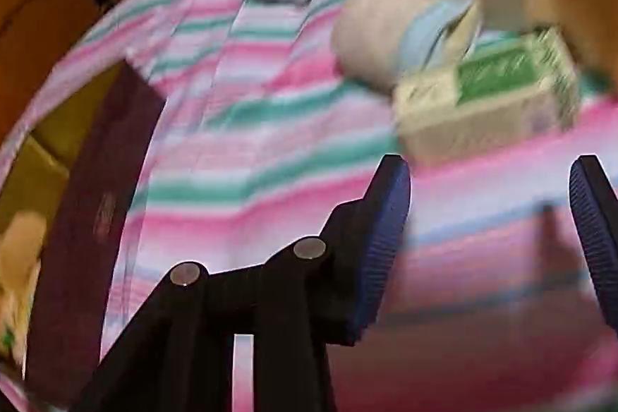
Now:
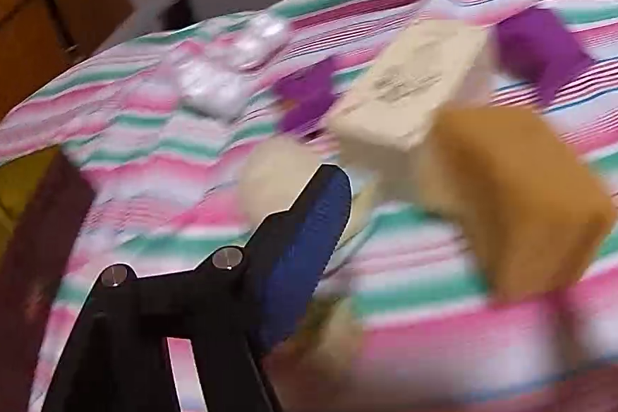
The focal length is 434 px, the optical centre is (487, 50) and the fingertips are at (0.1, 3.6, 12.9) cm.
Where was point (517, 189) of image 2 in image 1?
out of view
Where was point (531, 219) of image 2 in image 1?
out of view
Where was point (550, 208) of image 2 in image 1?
out of view
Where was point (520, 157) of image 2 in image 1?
out of view
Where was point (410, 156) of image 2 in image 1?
out of view
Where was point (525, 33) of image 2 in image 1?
out of view
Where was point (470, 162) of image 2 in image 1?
out of view
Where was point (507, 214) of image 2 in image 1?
out of view
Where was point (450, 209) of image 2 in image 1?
[554, 18]
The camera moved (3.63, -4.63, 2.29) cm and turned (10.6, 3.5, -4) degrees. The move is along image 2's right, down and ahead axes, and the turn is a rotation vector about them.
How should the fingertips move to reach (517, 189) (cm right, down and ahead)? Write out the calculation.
Match in image 1: out of view, so can't triangulate
Depth by eye ≈ 14.2 cm
Right of the camera ≈ 1.0 cm
Down from the camera ≈ 4.8 cm
Offset = (right, down, depth) - fingertips = (1.0, 4.8, 14.2) - (0.1, 3.6, 12.9) = (0.9, 1.2, 1.3) cm
Between the fingers? maybe
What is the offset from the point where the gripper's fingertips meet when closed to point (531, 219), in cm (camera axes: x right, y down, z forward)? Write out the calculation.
Match in image 1: out of view, so can't triangulate
Depth by eye ≈ 13.6 cm
Right of the camera ≈ 1.5 cm
Down from the camera ≈ 5.6 cm
Offset = (right, down, depth) - fingertips = (1.5, 5.6, 13.6) - (0.1, 3.6, 12.9) = (1.4, 2.0, 0.7) cm
Between the fingers? no
